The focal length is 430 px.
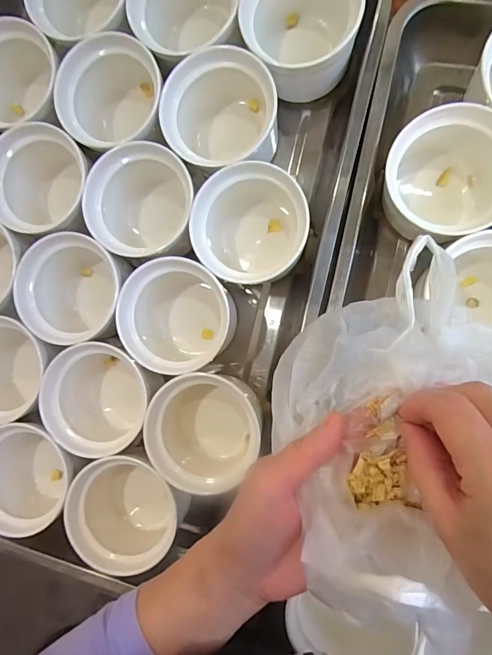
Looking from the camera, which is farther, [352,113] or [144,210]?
[144,210]

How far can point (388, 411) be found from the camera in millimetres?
238

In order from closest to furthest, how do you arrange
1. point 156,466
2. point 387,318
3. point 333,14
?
point 387,318
point 156,466
point 333,14

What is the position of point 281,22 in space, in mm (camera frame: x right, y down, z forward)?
(34, -285, 397)

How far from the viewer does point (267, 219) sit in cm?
40.4

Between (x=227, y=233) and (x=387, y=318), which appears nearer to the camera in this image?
(x=387, y=318)

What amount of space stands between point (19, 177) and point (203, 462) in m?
0.32

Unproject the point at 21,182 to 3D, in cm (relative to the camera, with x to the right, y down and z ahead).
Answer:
(-21.6, -13.9, 40.9)

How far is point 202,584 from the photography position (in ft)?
0.81

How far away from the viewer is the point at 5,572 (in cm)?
144.7

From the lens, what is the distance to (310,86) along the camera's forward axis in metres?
0.39

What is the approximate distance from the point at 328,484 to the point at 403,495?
0.04 m

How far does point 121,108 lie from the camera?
1.404 feet

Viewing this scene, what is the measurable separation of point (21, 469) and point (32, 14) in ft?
1.39

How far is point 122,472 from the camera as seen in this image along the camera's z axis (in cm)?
42.4

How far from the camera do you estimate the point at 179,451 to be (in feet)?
1.29

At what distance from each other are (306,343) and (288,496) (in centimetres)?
8.6

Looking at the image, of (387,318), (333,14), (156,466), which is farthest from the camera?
(333,14)

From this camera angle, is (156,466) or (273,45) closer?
(156,466)

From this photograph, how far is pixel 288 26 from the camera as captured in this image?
1.313 feet

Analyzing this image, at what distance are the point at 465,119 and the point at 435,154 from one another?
0.06m

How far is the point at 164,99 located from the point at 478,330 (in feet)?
0.99

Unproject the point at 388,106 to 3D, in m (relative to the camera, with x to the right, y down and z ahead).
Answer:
(0.120, -0.186, 0.358)
